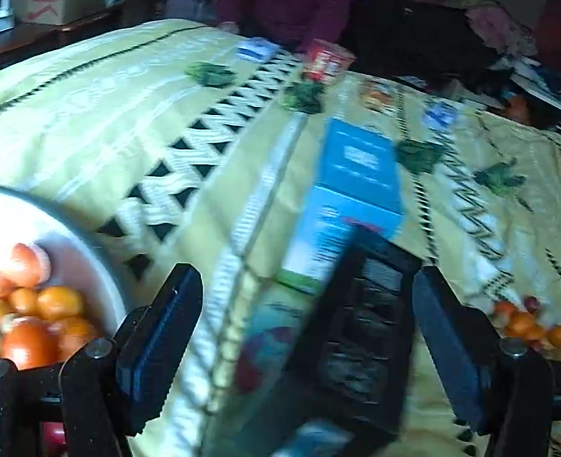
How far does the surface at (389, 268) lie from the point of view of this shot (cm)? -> The surface at (389, 268) sits about 28.8 cm away.
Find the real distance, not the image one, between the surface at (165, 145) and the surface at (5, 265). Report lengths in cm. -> About 32.9 cm, straight-line.
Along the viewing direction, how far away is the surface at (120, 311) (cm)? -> 26.6 cm from the camera.
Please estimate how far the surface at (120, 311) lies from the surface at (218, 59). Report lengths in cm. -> 83.9 cm or so.
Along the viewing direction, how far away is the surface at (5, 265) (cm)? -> Estimated at 27.1 cm.
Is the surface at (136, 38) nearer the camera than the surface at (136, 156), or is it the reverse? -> The surface at (136, 156), I think.
